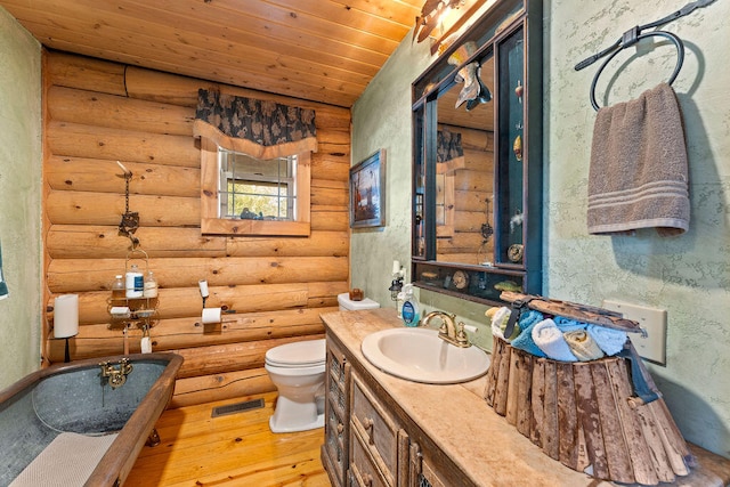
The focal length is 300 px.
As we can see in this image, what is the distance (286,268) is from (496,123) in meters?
2.08

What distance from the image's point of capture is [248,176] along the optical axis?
261cm

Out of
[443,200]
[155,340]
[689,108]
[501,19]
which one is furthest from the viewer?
[155,340]

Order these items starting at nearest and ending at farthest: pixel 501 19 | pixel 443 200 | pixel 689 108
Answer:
pixel 689 108 → pixel 501 19 → pixel 443 200

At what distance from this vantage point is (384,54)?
206 centimetres

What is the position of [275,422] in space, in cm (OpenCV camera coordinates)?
(-63, 126, 208)

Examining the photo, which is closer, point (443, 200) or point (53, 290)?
point (443, 200)

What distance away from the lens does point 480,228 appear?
1.24 meters

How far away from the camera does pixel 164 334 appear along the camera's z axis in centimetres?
233

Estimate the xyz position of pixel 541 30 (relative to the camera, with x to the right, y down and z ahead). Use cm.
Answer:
(60, -73, 101)

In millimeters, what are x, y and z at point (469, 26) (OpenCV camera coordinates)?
(455, -944, 1287)

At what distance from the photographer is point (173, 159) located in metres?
2.36

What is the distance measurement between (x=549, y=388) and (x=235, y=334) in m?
2.44

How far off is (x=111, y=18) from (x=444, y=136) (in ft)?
6.87

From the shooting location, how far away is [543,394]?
65cm

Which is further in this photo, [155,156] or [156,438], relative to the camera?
[155,156]

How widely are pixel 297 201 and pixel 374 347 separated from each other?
71.3 inches

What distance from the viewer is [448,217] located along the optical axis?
1464 mm

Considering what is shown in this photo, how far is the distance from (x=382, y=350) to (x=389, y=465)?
0.42 m

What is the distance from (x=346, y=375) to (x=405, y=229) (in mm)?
932

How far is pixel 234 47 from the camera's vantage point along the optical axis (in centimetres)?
201

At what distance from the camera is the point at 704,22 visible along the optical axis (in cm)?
67

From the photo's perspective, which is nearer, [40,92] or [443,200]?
[443,200]
